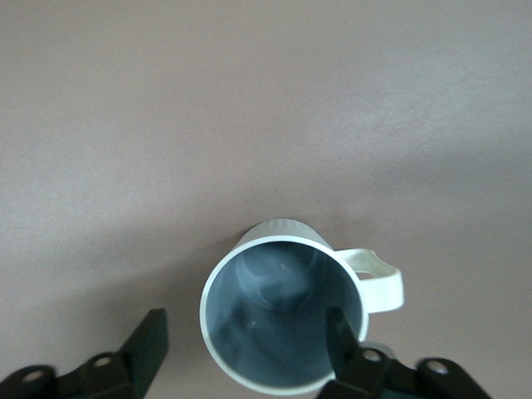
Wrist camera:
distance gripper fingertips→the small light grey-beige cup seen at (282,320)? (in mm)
Distance from the claw tips to the small light grey-beige cup seen at (282,320) is estimated at 64 millimeters.
